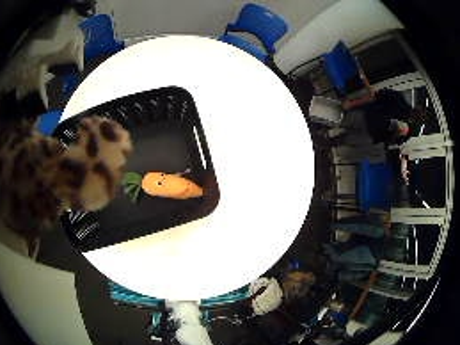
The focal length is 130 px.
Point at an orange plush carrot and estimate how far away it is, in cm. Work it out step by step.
Pixel: (158, 184)
Edge pixels: (170, 198), (173, 175)
Apparent size = √((173 - 170)² + (198 - 175)²) = 23 px
Actual size ≈ 5.6 cm
Depth = focal length · actual size / apparent size = 130 · 5.6 / 23 = 31.7 cm
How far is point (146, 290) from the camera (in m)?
0.315
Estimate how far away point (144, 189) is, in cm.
30.1
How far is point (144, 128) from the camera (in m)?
0.342
